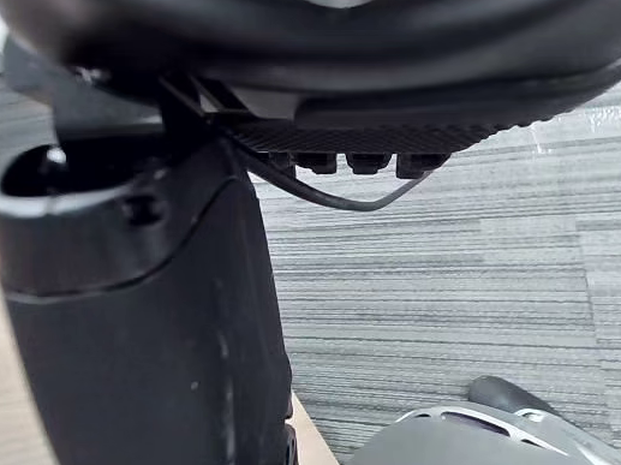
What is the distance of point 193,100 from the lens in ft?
0.189

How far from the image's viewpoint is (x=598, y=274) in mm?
503

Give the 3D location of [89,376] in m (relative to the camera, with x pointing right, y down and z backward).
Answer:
(-0.030, 0.020, -0.049)

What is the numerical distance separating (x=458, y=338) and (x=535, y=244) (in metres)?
0.183

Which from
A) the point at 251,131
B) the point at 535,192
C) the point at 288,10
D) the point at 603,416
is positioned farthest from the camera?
the point at 535,192

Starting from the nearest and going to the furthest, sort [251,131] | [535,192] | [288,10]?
[288,10], [251,131], [535,192]

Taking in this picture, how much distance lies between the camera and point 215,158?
6.2cm

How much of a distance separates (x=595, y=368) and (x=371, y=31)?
23.67 inches

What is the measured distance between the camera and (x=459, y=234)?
1.903 ft

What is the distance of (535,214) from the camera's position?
55.3cm

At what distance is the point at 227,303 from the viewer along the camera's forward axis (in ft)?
0.198

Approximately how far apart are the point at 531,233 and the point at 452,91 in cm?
58.4

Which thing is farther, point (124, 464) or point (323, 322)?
point (323, 322)

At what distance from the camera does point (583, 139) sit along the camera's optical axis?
56.1 centimetres

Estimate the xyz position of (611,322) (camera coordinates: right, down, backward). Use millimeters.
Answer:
(409, 122, -481)

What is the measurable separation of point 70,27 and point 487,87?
0.185 feet

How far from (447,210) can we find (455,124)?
22.53 inches

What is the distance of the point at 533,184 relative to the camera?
0.566 metres

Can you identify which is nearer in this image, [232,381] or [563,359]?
[232,381]

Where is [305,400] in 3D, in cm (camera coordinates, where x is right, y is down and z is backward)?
(-0.7, 26.4, -55.8)

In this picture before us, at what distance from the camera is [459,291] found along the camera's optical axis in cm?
55.3

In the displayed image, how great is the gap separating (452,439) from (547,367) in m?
0.519

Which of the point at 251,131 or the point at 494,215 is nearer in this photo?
the point at 251,131
